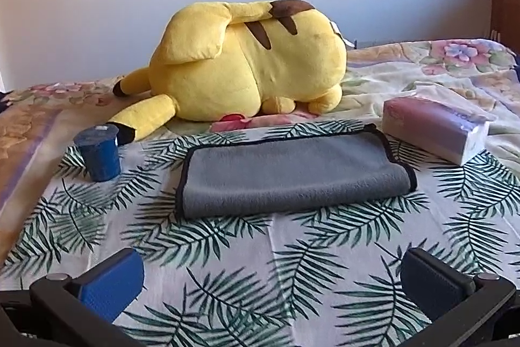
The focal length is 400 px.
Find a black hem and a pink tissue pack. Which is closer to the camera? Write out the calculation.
Black hem: at (179, 192), depth ≈ 46.4 cm
Pink tissue pack: at (432, 122), depth ≈ 55.0 cm
Comparison: 46.4 < 55.0
Answer: black hem
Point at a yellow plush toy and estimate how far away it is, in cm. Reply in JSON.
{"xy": [249, 66], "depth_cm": 72.6}
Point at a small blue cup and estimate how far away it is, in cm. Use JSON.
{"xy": [100, 154], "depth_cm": 51.8}
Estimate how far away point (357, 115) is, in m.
0.75
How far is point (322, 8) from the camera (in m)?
1.67
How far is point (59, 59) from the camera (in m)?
1.64
